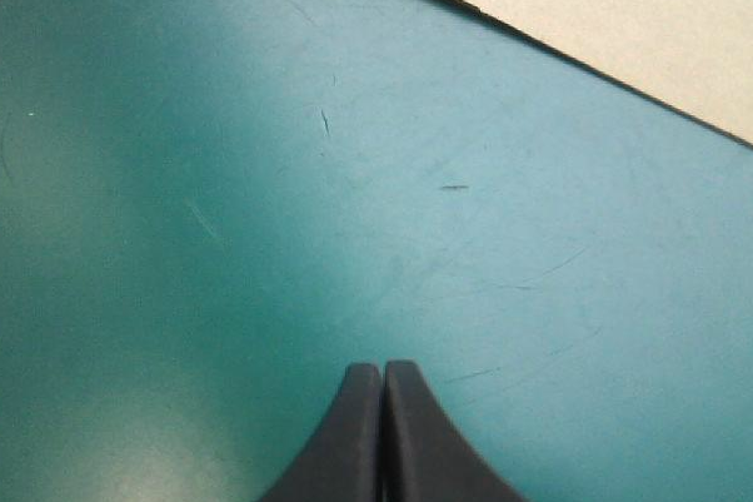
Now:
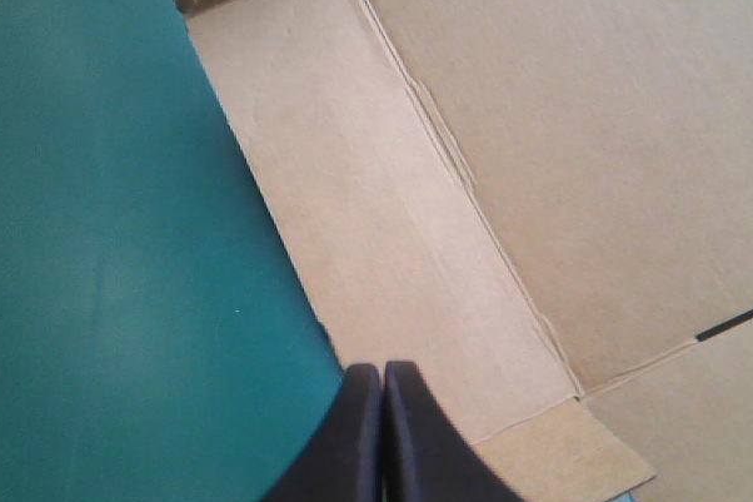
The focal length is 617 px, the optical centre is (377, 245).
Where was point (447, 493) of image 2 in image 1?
on the gripper
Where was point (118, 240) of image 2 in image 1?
out of view
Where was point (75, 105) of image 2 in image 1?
out of view
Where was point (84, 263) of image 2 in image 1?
out of view
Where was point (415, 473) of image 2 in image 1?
on the gripper
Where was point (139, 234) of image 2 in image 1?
out of view
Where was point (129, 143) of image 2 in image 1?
out of view
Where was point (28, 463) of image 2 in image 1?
out of view
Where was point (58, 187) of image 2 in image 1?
out of view
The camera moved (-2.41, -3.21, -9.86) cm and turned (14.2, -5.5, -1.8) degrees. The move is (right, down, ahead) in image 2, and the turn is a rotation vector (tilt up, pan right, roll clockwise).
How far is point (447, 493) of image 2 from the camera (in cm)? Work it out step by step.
Match in image 1: it moves with the camera, so can't triangulate
Depth by eye: about 7.4 cm
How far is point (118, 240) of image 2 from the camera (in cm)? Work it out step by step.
Match in image 1: out of view, so can't triangulate
Depth by eye: about 37.8 cm
